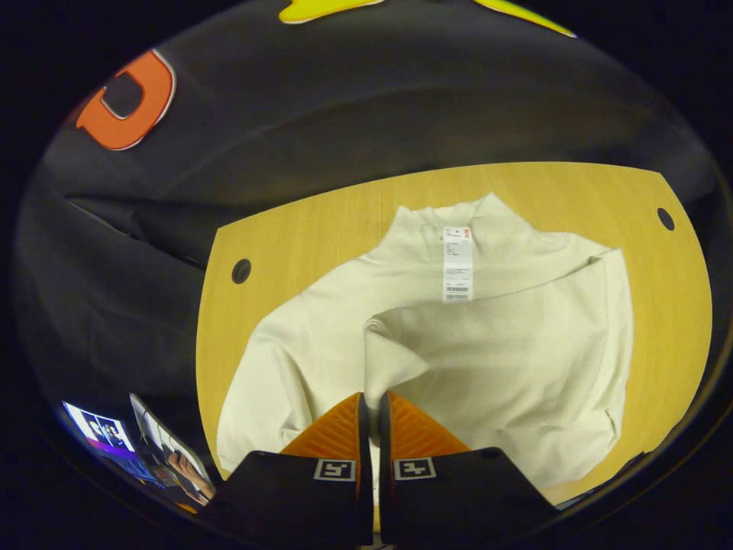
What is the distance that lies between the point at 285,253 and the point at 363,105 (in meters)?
0.31

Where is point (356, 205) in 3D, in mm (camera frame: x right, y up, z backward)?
(-17, 141, -417)

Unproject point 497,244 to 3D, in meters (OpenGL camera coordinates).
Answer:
(0.183, 0.050, -0.305)

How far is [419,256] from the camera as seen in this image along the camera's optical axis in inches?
13.13

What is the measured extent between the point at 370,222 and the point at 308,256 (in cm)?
12.2

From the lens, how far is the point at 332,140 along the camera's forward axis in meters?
0.32

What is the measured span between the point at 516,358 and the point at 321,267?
12.52 inches

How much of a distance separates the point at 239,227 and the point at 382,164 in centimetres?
36.7

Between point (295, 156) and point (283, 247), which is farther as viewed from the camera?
point (283, 247)

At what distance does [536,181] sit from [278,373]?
22.04 inches

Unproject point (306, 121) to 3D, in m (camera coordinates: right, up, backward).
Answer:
(-0.087, 0.251, -0.278)

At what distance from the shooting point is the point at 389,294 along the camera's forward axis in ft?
1.06

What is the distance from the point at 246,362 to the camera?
36.6cm

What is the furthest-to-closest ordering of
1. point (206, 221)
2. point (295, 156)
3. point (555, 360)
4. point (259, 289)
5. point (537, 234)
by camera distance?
point (206, 221) → point (259, 289) → point (295, 156) → point (537, 234) → point (555, 360)

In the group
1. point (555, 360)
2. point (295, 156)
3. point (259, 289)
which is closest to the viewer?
point (555, 360)

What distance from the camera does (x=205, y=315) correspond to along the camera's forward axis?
0.46m

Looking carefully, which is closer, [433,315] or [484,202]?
[433,315]

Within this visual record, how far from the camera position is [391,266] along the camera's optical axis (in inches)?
13.37

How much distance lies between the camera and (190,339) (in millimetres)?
631

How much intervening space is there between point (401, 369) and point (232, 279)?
1.438 ft

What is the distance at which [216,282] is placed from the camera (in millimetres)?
478

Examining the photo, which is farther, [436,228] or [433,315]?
[436,228]

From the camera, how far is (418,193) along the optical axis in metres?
0.39
